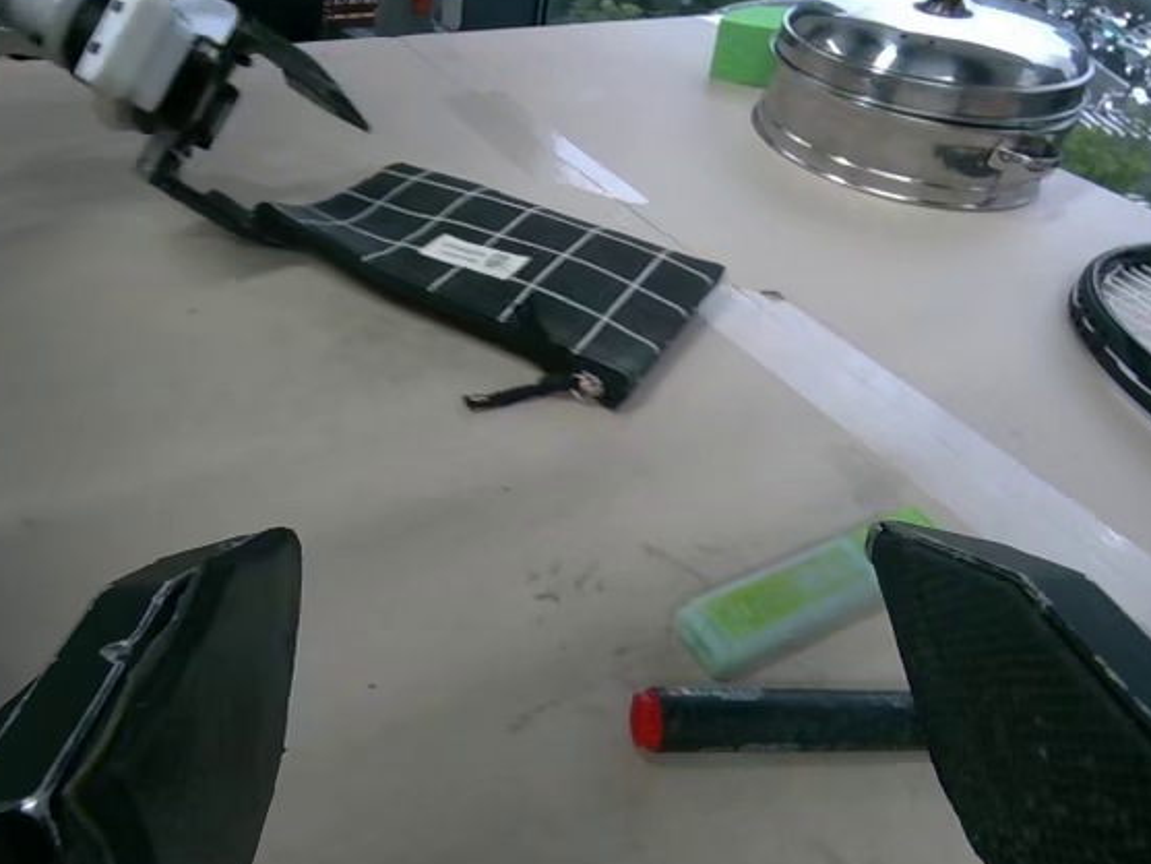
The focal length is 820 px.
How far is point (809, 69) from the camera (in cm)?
50.7
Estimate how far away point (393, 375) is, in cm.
33.0
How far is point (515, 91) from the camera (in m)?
0.577
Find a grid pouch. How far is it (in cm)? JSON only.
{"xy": [579, 298], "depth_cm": 36.6}
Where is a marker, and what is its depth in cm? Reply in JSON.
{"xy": [691, 718], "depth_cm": 21.7}
